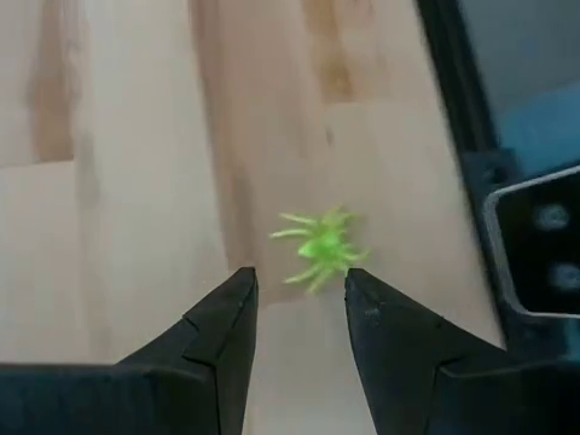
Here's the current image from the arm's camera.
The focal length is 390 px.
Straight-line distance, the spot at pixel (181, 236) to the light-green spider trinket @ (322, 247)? 4.8 cm
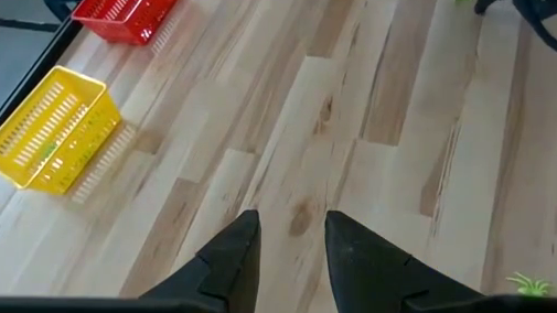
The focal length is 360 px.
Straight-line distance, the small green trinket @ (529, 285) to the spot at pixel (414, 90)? 20.6 cm
